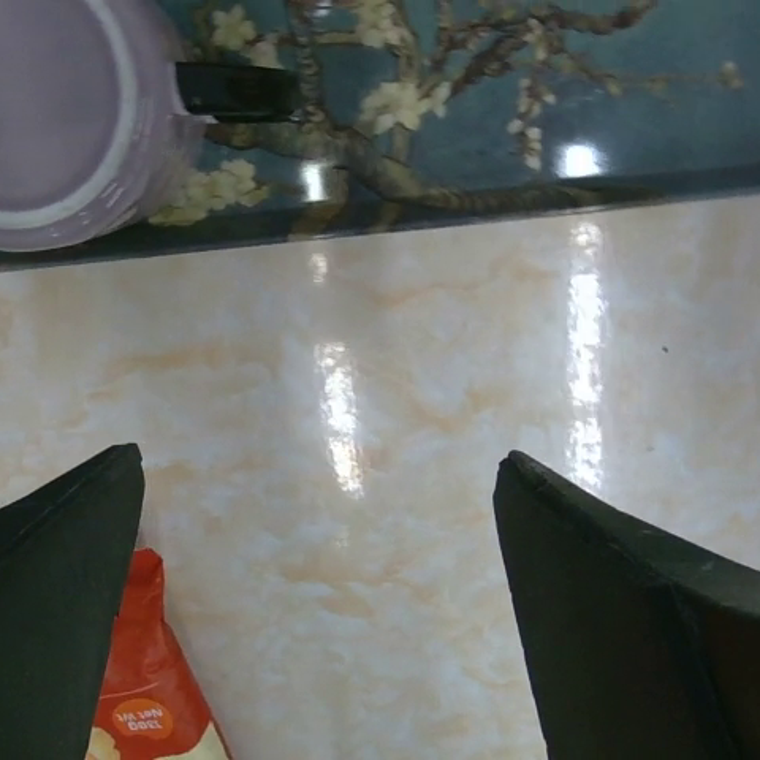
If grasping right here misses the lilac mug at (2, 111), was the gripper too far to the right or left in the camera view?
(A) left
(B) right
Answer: B
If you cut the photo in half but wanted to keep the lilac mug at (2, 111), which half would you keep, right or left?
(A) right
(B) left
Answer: B
